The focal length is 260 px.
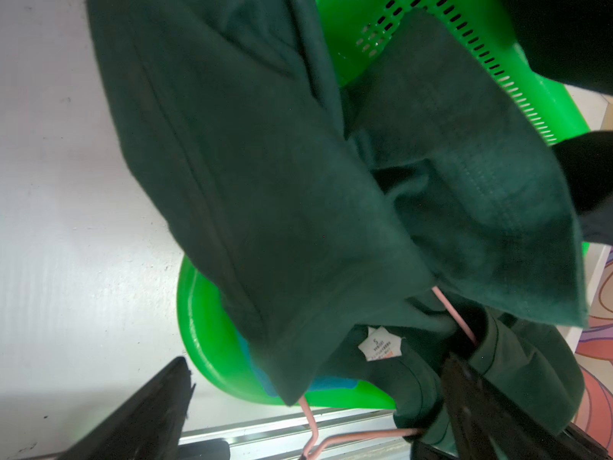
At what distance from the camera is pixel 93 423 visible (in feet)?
0.665

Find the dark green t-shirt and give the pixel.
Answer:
(262,180)

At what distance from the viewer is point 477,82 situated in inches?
3.49

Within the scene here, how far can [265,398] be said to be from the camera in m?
0.140

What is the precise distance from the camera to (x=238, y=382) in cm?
13.4

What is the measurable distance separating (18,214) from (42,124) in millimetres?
53

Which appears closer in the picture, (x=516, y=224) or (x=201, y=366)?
(x=516, y=224)

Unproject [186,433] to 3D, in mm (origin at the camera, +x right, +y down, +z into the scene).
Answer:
(-107, 171, 235)

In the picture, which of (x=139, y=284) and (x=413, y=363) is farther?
(x=139, y=284)

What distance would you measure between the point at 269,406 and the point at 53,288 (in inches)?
8.19

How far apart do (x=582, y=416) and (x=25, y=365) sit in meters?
0.989

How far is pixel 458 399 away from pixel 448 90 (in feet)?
0.331

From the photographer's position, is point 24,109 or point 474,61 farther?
point 24,109

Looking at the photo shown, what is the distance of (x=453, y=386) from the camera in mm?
86

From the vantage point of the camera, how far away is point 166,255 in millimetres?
200

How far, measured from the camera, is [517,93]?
0.199m

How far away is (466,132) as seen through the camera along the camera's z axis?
3.59 inches

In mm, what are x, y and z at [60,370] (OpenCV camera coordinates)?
(-173, 93, 187)
